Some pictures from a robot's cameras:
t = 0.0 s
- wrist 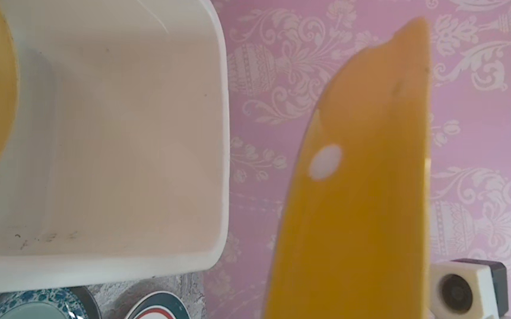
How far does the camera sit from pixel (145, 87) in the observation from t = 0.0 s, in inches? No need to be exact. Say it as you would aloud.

Sixteen inches

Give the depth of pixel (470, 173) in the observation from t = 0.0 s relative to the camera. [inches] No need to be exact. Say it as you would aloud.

Twenty-two inches

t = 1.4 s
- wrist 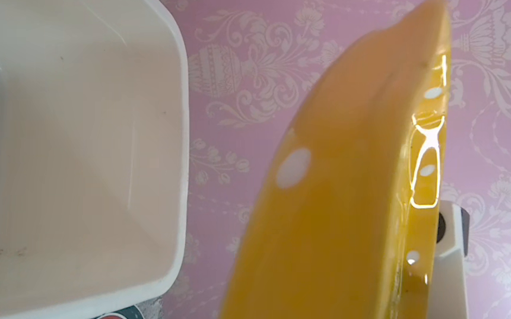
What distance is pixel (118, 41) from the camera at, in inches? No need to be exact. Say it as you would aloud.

Fifteen inches

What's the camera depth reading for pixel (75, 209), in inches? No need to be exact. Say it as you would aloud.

Sixteen inches

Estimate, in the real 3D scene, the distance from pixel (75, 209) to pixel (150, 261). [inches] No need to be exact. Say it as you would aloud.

Four inches

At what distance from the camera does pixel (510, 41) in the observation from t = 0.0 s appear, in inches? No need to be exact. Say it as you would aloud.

Twenty-one inches

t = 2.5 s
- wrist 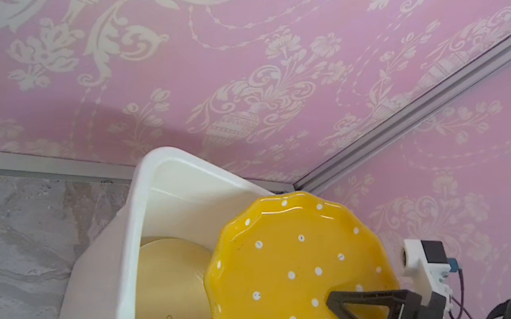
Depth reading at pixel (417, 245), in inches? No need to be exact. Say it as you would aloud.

Seventeen inches

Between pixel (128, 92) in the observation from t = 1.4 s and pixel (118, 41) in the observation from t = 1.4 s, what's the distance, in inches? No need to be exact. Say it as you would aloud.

Two inches

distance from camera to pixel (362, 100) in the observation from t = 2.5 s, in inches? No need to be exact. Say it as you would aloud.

Twenty-seven inches

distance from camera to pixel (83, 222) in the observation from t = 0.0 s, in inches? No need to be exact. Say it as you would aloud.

Sixteen inches

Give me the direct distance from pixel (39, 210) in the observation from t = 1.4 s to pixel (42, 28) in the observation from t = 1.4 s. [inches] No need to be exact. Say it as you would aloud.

Six inches

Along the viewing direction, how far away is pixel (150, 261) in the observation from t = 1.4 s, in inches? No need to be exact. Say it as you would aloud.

Fourteen inches

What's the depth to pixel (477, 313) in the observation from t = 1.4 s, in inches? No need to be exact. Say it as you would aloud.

Twenty-four inches

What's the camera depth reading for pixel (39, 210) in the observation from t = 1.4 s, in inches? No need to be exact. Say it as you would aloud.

Sixteen inches

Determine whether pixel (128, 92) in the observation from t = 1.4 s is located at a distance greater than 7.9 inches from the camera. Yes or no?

Yes

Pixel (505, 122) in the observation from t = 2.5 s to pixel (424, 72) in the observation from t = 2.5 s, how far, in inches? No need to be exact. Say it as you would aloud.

Seven inches

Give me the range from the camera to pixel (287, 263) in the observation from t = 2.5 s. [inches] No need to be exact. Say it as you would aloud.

Sixteen inches

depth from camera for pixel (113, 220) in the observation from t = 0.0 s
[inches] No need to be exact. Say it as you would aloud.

Fifteen inches

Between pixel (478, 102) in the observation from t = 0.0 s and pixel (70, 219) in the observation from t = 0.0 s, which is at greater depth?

Pixel (478, 102) in the observation from t = 0.0 s

